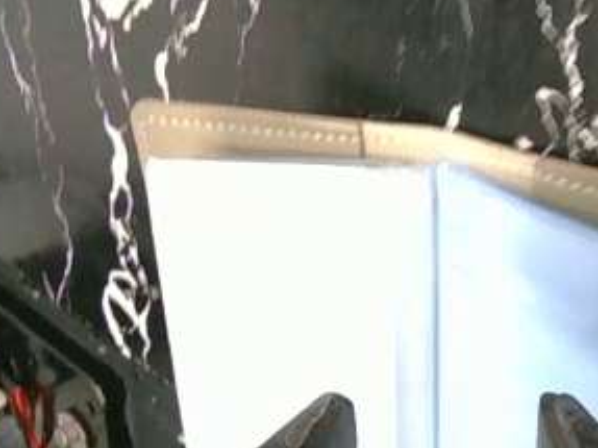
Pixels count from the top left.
**Question:** the spot at column 419, row 384 further from lens than the spot at column 121, row 363
**Answer:** no

**Question:** Distance, the spot at column 176, row 84 to the spot at column 586, row 294?
**Answer:** 14.0 cm

**Question:** Compare the depth of the spot at column 586, row 294 and the spot at column 176, row 84; which is closer to the camera?
**Answer:** the spot at column 586, row 294

**Question:** what is distance between the spot at column 551, row 288 and the spot at column 419, row 384
**Answer:** 4.7 cm

**Question:** With the spot at column 551, row 288 as zero, what's the depth of the spot at column 186, row 226?
**Answer:** 3.4 cm

**Question:** Along the viewing direction, how far away is the spot at column 151, row 71?
**Answer:** 27.1 cm

